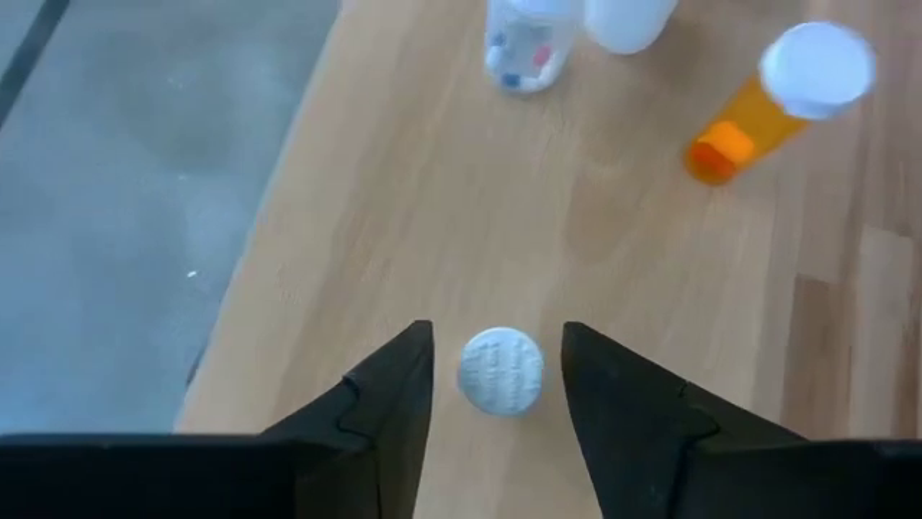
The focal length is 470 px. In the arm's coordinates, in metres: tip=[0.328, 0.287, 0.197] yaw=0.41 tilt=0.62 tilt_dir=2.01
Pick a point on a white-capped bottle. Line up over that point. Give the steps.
White-capped bottle: at (502, 371)
Where the gripper would land: (507, 344)
Offset right in the picture ≈ -0.001 m
Offset up in the picture ≈ -0.006 m
Picture right, in the arm's axes = (cos(yaw), sin(yaw)) = (cos(0.41), sin(0.41)) = (0.917, 0.399)
Picture up, in the arm's axes = (-sin(yaw), cos(yaw)) = (-0.399, 0.917)
Move = offset right × picture right + offset up × picture up = -0.001 × (0.917, 0.399) + (-0.006) × (-0.399, 0.917) = (0.001, -0.006) m
Goal = tip + move = (0.328, 0.287) + (0.001, -0.006) = (0.329, 0.281) m
Length of the move = √(0.001² + (-0.006)²) = 0.006 m
Already lined up (within 0.02 m)? 0.006 < 0.02, so yes
